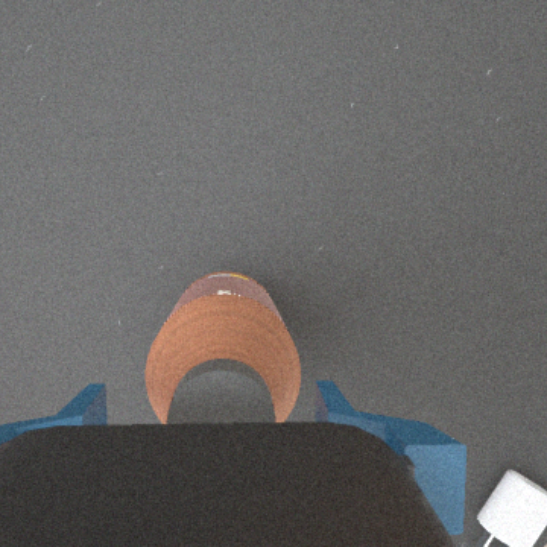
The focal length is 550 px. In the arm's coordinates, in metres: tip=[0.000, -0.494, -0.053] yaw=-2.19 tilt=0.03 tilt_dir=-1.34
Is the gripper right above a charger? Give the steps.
Charger: pixel (515, 512)
Spot straight below the gripper: (215, 369)
Error right in the picture: about 0.157 m
Error up in the picture: about -0.100 m
Picture right, in the arm's axes = (cos(yaw), sin(yaw)) = (cos(-2.19), sin(-2.19)) = (-0.580, -0.814)
Picture up, in the arm's axes = (-sin(yaw), cos(yaw)) = (0.814, -0.580)
Move = error right * picture right + error up * picture up = 0.157 * (-0.580, -0.814) + (-0.100) * (0.814, -0.580) = (-0.172, -0.070) m
Goal = tip + move = (0.000, -0.494) + (-0.172, -0.070) = (-0.172, -0.564) m
Length of the move = sqrt((-0.172)^2 + (-0.070)^2) = 0.186 m
Lined up (within 0.02 m)? 0.186 >= 0.02, so no
